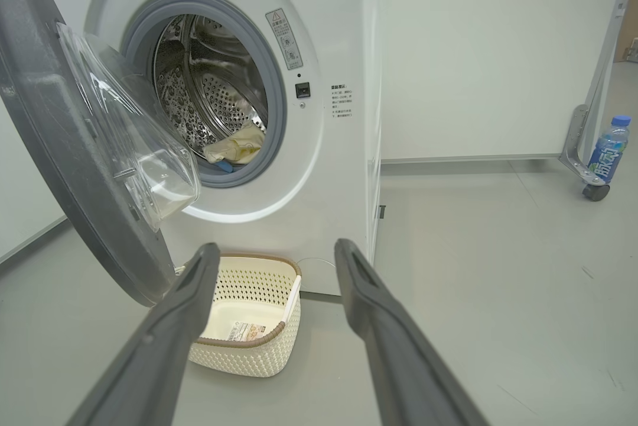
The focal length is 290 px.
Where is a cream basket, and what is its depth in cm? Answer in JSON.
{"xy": [255, 355], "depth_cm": 45.3}
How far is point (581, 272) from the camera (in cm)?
57.0
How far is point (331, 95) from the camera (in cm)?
40.2
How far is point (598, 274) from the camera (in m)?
0.557
